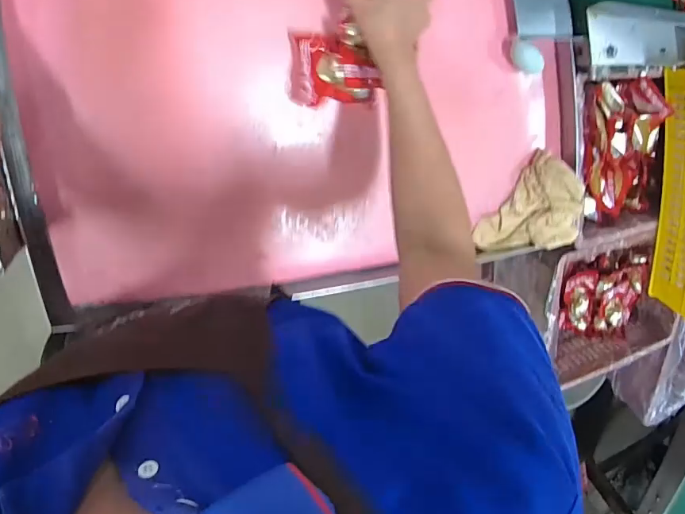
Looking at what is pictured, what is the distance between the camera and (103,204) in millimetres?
558

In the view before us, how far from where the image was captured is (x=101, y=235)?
576 mm

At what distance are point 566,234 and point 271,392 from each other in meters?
0.640

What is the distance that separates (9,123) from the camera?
0.491 metres

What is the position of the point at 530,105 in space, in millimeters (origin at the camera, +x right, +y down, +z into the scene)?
(295, -211, 671)

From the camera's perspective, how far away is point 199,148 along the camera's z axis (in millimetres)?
564

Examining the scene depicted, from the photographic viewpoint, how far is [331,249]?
0.668 meters

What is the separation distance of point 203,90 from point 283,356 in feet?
1.279

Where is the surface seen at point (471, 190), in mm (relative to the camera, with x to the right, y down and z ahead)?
(194, -92, 701)

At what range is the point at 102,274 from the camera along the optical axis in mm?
598

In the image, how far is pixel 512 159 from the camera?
695 mm

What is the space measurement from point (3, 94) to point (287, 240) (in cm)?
41.7

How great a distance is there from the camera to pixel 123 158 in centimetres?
54.2

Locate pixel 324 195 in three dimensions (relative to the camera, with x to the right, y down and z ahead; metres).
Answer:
(-0.023, -0.080, 0.636)

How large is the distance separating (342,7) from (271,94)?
0.458ft

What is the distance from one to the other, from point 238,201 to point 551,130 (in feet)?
1.616

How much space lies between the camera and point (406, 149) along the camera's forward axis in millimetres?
472
